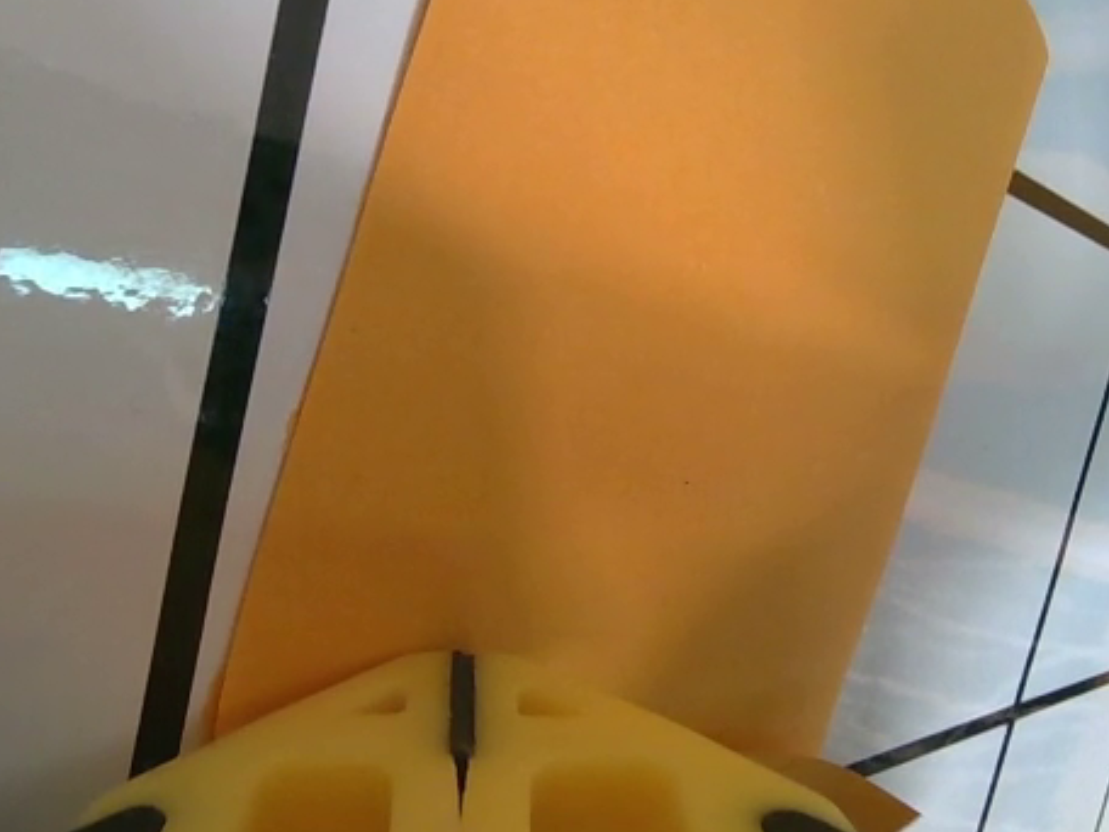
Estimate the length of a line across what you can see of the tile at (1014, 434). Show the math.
Actual span ≈ 9.5 cm
Edge pixels: (914, 736), (1079, 239)
Span in pixels = √((1079 - 914)² + (736 - 239)²) = 524 px
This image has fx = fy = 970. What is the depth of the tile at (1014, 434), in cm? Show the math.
Distance from the camera = focal length · actual span / span in pixels = 970 · 9.5 / 524 = 17.6 cm
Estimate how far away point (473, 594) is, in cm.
9.4
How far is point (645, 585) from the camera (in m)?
0.112
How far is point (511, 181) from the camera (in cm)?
8.6
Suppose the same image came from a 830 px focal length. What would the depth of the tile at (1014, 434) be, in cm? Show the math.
Distance from the camera = focal length · actual span / span in pixels = 830 · 9.5 / 524 = 15.0 cm
